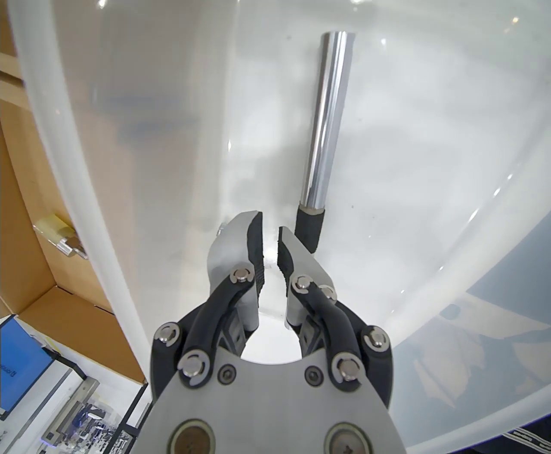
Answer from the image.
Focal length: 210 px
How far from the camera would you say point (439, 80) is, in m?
around 0.096 metres
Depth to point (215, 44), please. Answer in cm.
around 11.0 centimetres
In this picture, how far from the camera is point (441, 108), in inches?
around 4.0 inches
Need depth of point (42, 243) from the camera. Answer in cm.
around 24.8 centimetres
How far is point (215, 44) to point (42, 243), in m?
around 0.322 metres
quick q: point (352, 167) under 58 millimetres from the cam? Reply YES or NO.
NO
